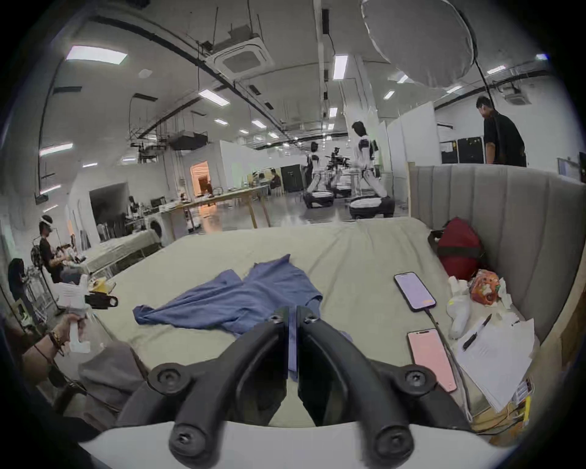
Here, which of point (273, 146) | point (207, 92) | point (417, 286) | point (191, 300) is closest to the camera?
point (417, 286)

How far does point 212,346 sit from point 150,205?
26.395 ft

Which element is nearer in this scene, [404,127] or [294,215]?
[404,127]

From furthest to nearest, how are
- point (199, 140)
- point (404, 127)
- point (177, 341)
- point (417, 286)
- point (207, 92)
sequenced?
point (199, 140)
point (207, 92)
point (404, 127)
point (417, 286)
point (177, 341)

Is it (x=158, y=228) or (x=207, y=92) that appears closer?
(x=158, y=228)

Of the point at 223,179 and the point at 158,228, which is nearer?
the point at 158,228

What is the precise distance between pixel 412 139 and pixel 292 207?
11.210 ft

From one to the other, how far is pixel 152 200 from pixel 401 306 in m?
8.345

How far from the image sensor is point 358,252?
69.2cm

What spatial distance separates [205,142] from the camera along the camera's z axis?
6295mm

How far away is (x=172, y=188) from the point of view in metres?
6.614

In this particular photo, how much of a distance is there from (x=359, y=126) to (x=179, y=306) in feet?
9.403

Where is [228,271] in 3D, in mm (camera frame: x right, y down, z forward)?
(-268, 153, 680)

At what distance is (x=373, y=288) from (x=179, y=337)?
575 millimetres

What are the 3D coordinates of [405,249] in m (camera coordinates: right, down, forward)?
(0.472, 0.060, 0.629)

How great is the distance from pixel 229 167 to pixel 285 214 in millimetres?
4745

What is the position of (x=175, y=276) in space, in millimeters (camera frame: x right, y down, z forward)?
(-585, 209, 716)

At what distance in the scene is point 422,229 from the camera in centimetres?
76.4

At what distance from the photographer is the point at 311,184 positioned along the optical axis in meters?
3.936

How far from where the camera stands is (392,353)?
10.11 inches

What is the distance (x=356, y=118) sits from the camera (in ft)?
15.560

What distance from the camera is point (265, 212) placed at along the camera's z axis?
2780 mm

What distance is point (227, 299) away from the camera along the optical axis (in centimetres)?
51.1
